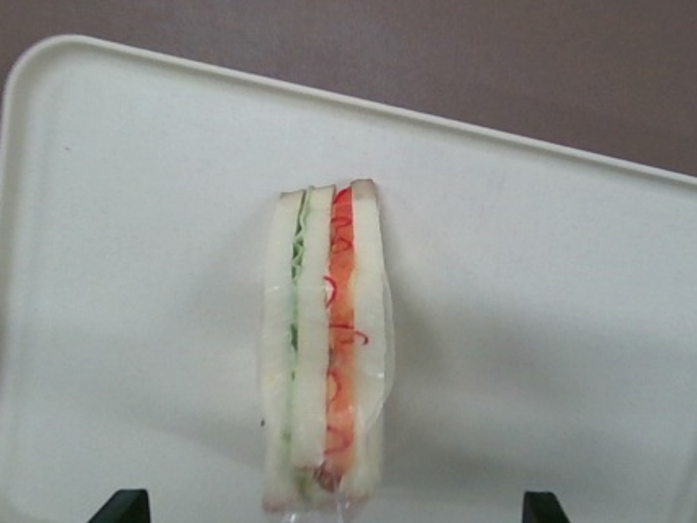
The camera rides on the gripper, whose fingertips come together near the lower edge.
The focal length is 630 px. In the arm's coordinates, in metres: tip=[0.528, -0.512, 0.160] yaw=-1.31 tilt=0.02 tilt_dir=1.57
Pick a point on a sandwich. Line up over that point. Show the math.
Sandwich: pixel (326, 359)
Where the gripper would land: (359, 400)
Gap right in the image: about -0.013 m
Gap up in the image: about 0.015 m
Image right, in the arm's axes = (cos(yaw), sin(yaw)) = (cos(-1.31), sin(-1.31)) = (0.258, -0.966)
Image up, in the arm's axes = (-sin(yaw), cos(yaw)) = (0.966, 0.258)
Move = gap right * image right + gap up * image up = -0.013 * (0.258, -0.966) + 0.015 * (0.966, 0.258) = (0.011, 0.016) m
Target = tip + move = (0.528, -0.512) + (0.011, 0.016) = (0.539, -0.496) m
Distance to move = sqrt(0.011^2 + 0.016^2) = 0.019 m
Lined up to begin with (within 0.02 m)? 0.019 < 0.02, so yes
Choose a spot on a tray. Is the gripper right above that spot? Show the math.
Tray: pixel (562, 338)
Where the gripper would land: (359, 400)
Gap right in the image: about 0.097 m
Gap up in the image: about 0.006 m
Image right, in the arm's axes = (cos(yaw), sin(yaw)) = (cos(-1.31), sin(-1.31)) = (0.258, -0.966)
Image up, in the arm's axes = (-sin(yaw), cos(yaw)) = (0.966, 0.258)
Move = gap right * image right + gap up * image up = 0.097 * (0.258, -0.966) + 0.006 * (0.966, 0.258) = (0.031, -0.092) m
Target = tip + move = (0.528, -0.512) + (0.031, -0.092) = (0.559, -0.604) m
Distance to move = sqrt(0.031^2 + (-0.092)^2) = 0.097 m
Lined up (within 0.02 m)? 0.097 >= 0.02, so no
